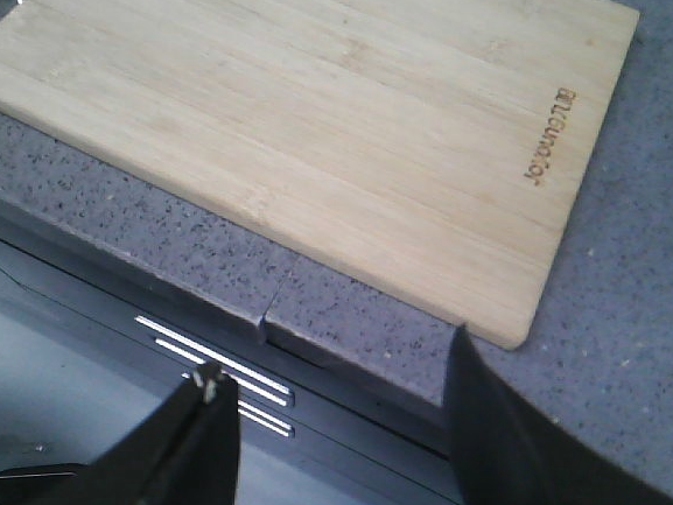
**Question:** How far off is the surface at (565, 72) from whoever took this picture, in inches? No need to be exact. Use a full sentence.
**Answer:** The range from the camera to the surface at (565, 72) is 13 inches.

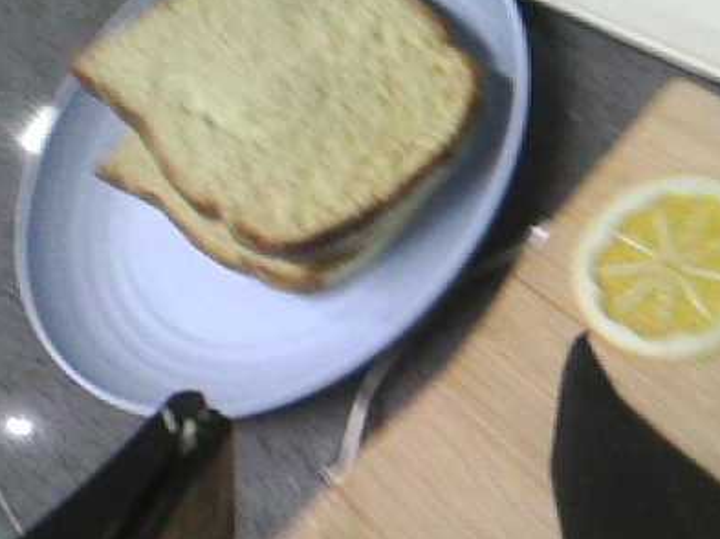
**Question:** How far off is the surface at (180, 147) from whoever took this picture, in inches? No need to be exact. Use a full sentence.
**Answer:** The range from the camera to the surface at (180, 147) is 13 inches.

